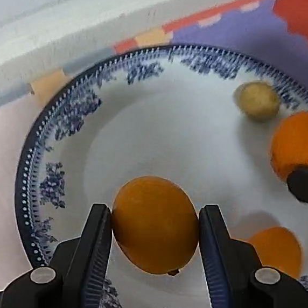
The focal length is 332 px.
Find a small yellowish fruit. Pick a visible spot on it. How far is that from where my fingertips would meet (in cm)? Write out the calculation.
Where the fingertips would meet: pixel (154, 216), depth ≈ 13.1 cm
Small yellowish fruit: pixel (258, 100), depth ≈ 21.5 cm
Ahead = object depth − fingertip depth = 21.5 − 13.1 = 8.4 cm
Right of the fingertips ≈ 7.0 cm
Down from the fingertips ≈ -5.5 cm
Distance = √(ahead² + right² + down²) = √(8.4² + 7.0² + (-5.5)²) = 12.2 cm
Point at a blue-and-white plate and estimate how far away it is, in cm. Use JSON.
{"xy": [72, 109], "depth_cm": 21.9}
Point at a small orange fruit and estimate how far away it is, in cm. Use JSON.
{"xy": [274, 252], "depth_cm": 14.9}
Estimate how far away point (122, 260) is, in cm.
16.8
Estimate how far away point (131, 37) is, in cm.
25.5
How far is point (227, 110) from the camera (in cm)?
23.3
